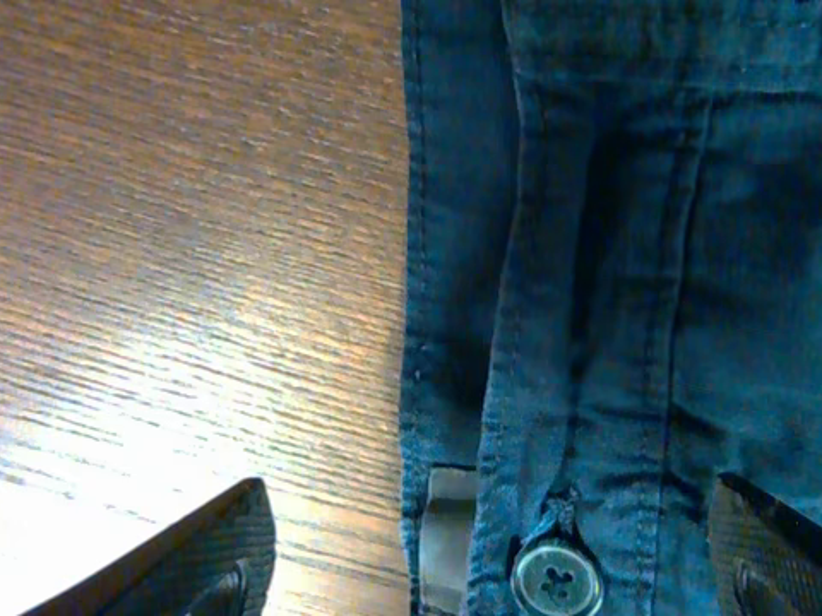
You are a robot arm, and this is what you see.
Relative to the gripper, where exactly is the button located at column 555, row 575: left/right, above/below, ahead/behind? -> 0.014 metres right, then 0.034 metres down, then 0.013 metres forward
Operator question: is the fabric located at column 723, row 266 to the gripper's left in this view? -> No
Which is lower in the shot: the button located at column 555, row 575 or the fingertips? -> The button located at column 555, row 575
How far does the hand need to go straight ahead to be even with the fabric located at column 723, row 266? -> 0.026 metres
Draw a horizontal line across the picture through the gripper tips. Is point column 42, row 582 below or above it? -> Below
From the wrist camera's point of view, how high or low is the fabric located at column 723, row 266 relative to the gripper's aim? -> 0.034 metres up
